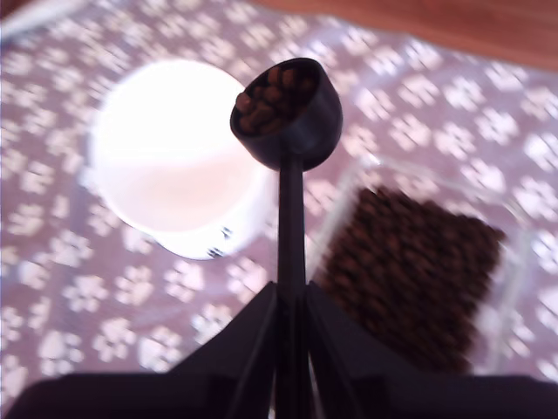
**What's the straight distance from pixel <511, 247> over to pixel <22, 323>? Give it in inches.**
About 15.3 inches.

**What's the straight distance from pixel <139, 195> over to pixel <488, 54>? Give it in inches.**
About 13.6 inches.

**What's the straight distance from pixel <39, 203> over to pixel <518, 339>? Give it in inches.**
About 16.3 inches.

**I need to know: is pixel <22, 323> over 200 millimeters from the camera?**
Yes.

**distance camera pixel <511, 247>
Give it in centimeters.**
About 29.7 centimeters.

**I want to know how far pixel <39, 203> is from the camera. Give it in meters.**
About 0.373 meters.

